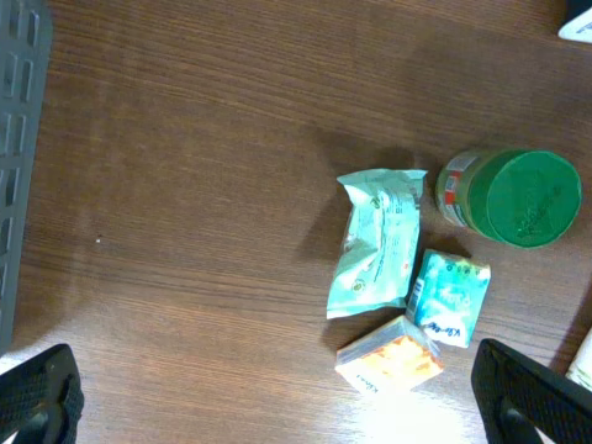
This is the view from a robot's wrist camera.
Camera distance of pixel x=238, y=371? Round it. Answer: 37 cm
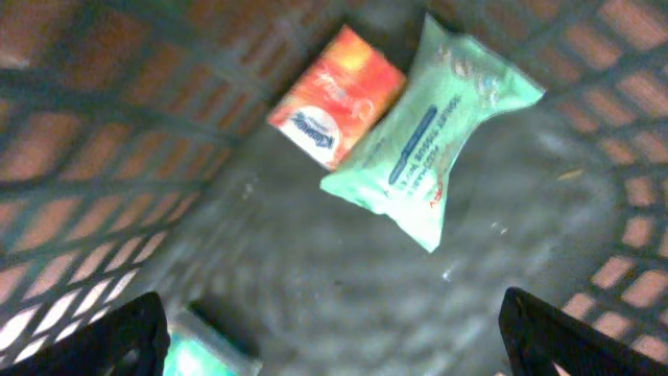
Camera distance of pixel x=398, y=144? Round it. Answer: 20 cm
